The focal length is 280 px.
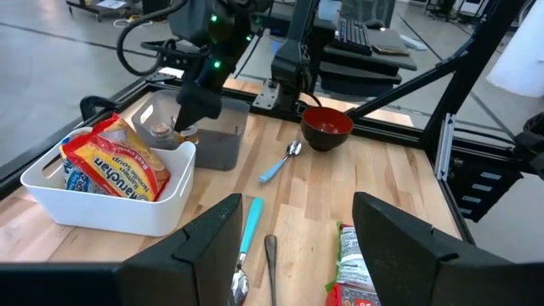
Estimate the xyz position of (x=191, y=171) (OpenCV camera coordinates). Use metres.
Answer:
(-0.133, 0.025, 0.444)

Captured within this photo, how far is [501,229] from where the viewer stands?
1.697 m

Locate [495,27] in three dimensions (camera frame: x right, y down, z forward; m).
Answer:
(0.408, -0.235, 0.501)

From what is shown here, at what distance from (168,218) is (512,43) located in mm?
4651

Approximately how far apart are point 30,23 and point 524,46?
6272 millimetres

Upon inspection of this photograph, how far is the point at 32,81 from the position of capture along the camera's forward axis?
243.0 centimetres

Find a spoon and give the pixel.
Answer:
[245,242]

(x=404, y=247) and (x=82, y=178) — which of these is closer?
(x=404, y=247)

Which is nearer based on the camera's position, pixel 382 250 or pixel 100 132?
pixel 382 250

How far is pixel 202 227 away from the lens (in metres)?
0.075

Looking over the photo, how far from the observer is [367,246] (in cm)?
9.3

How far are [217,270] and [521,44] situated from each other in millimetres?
4752

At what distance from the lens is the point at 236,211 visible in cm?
9.0

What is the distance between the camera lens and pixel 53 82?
2.452 meters

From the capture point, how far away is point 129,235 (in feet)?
1.282

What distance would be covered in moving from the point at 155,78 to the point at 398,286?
805 millimetres

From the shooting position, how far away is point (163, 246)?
2.55 inches

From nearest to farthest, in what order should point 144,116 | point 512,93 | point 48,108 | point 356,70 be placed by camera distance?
point 144,116
point 356,70
point 48,108
point 512,93
